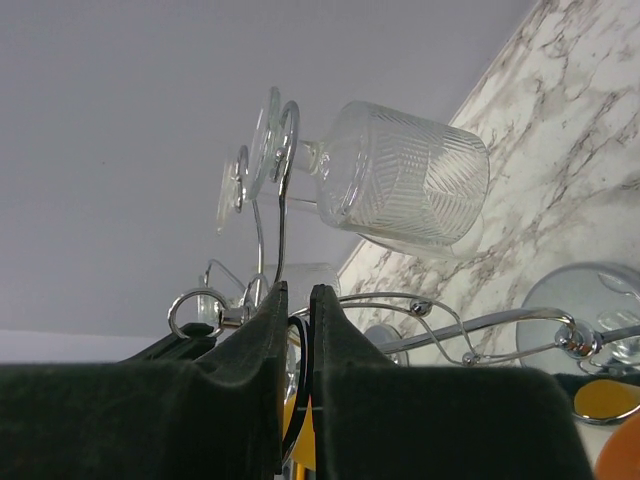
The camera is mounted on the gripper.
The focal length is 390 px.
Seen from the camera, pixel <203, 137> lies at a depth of sixty-one centimetres.
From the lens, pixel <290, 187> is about seventy-one centimetres away.
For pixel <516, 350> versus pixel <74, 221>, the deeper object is pixel <74, 221>.
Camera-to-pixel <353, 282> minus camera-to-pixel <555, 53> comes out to thirty-eight centimetres.
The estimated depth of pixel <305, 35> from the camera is fifty-one centimetres.
